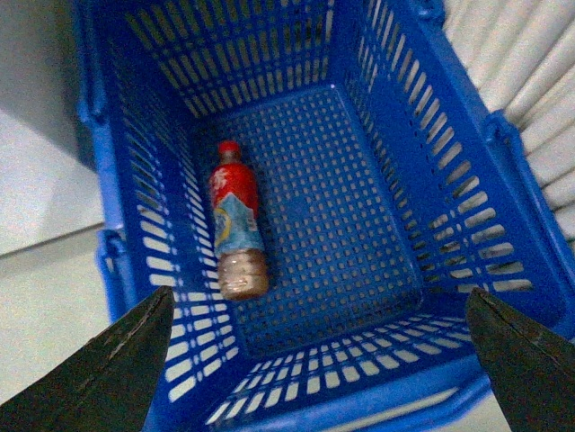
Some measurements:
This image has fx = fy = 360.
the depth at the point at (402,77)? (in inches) About 15.4 in.
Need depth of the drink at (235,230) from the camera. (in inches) About 18.4 in.
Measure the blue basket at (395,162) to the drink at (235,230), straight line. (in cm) About 22.8 cm.
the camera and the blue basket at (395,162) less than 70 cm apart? Yes.
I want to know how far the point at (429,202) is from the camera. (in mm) About 406 mm.
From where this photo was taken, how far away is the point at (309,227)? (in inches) About 20.6 in.
